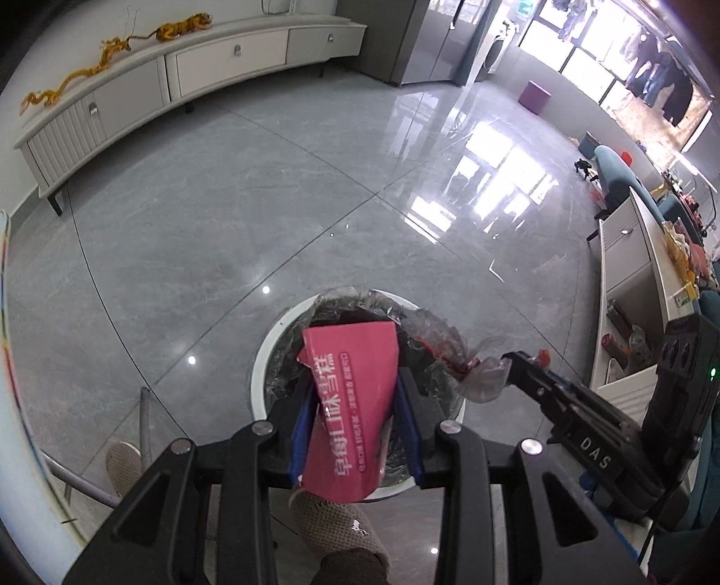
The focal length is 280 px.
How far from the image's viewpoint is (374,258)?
2.284 ft

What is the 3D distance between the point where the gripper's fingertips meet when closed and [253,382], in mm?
181

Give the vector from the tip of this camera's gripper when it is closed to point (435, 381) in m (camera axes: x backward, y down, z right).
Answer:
(-0.174, 0.057, 0.094)

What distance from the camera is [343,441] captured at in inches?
3.73

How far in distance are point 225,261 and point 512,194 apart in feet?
3.808

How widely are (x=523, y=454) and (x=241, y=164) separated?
95.6 centimetres

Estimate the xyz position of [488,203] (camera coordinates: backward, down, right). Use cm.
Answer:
(-93.2, -38.4, 51.0)

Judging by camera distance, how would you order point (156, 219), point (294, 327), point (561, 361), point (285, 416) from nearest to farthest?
point (285, 416)
point (294, 327)
point (156, 219)
point (561, 361)

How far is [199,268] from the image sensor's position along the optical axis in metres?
0.587

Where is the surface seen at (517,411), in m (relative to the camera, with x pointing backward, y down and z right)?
(-0.591, 0.284, 0.421)

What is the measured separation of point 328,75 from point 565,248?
1610mm

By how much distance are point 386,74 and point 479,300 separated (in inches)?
59.45

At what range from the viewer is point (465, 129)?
124.0 centimetres

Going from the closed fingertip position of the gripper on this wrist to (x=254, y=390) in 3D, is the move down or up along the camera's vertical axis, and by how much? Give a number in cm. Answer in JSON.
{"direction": "down", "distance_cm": 5.6}

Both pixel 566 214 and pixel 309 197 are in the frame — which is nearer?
pixel 309 197

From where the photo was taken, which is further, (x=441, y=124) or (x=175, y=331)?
(x=441, y=124)

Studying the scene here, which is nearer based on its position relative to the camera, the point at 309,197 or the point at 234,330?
the point at 234,330

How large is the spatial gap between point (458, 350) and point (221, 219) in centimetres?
69.7

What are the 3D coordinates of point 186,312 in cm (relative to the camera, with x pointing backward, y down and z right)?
(-53.7, 2.0, -37.9)

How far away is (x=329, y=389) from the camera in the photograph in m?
0.101

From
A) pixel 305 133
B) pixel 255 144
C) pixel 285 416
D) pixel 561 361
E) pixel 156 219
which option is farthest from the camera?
pixel 305 133

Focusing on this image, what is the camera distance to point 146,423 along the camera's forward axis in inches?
14.26

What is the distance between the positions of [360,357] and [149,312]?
0.629m

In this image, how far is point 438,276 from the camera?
71.6 centimetres

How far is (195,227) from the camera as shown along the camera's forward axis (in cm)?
63.2

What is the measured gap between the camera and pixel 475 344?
651mm

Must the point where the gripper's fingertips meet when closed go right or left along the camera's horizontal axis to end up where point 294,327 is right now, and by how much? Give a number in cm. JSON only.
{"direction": "left", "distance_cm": 6.7}
